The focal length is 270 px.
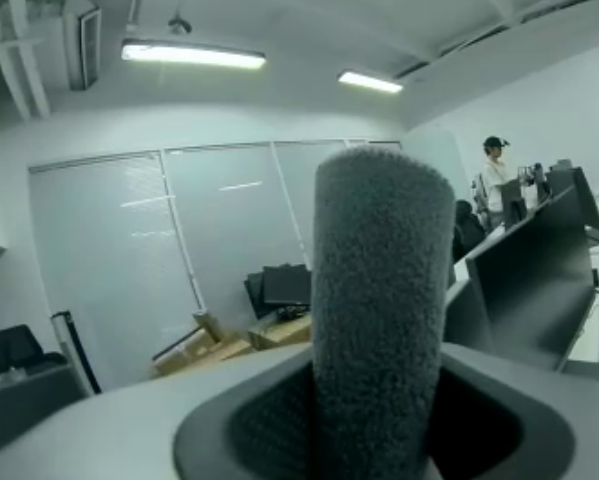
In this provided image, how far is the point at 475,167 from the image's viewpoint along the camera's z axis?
11.713ft

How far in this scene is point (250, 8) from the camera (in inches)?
91.40

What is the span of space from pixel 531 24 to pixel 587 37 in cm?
83.4

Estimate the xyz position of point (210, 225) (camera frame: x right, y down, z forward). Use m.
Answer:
(-0.838, -0.128, 2.616)

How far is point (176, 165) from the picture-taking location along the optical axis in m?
2.50

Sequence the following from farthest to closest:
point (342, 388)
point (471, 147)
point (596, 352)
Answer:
point (471, 147) → point (596, 352) → point (342, 388)

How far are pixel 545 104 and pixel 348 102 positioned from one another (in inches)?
115.12

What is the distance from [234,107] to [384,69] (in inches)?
115.91

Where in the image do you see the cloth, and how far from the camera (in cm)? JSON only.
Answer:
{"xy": [377, 348], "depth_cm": 7.5}

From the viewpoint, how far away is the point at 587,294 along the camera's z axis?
17.30 inches

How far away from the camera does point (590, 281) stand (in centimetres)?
46.2

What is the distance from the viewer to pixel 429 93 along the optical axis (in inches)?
152.29

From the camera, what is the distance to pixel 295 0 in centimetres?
208.0

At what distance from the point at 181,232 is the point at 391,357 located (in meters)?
2.64

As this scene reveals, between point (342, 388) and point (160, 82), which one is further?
point (160, 82)

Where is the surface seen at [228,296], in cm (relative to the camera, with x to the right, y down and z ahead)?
(-66.7, 52.6, 261.7)

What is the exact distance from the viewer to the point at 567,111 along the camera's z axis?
2264 millimetres

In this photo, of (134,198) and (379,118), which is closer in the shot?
(134,198)
